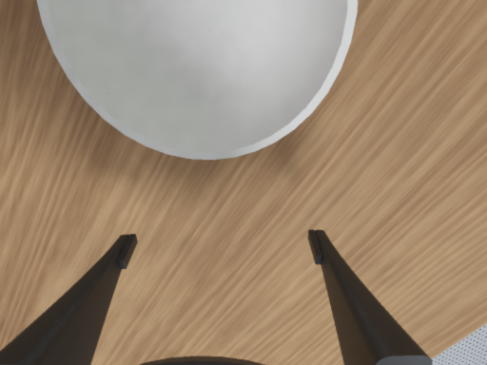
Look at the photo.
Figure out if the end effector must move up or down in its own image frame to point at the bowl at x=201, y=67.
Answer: up
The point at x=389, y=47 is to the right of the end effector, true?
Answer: yep
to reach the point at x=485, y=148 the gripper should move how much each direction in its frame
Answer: right by 12.7 cm, up by 2.4 cm, forward by 3.5 cm
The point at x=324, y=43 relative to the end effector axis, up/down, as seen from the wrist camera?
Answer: up by 7.4 cm
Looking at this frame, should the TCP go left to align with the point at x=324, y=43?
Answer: nope
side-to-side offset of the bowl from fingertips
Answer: left by 0.8 cm
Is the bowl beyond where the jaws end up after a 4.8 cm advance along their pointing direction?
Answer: nope
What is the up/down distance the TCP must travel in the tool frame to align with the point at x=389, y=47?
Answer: up by 7.0 cm
